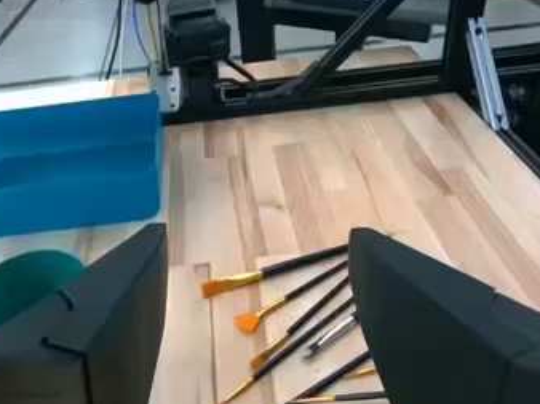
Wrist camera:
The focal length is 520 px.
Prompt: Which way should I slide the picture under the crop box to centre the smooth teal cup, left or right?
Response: Right

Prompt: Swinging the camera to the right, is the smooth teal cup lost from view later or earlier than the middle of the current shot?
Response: Earlier

